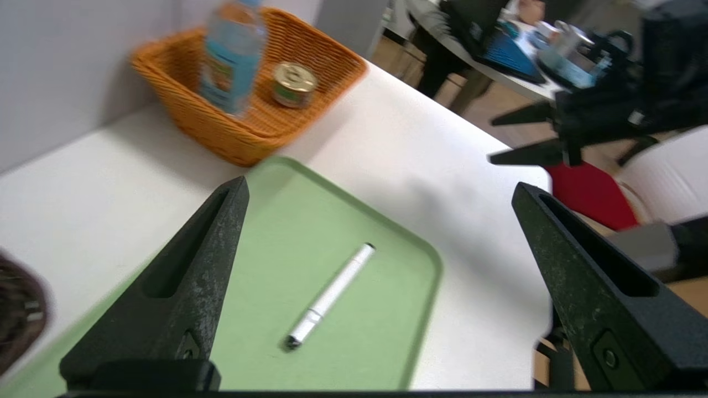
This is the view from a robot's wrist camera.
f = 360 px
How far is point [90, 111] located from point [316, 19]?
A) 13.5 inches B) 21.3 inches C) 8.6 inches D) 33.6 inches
B) 21.3 inches
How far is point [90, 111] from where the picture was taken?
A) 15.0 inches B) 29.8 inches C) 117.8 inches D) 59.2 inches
A) 15.0 inches
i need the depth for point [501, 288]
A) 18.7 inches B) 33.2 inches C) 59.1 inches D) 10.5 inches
A) 18.7 inches
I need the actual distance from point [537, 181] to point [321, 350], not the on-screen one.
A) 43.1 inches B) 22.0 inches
B) 22.0 inches
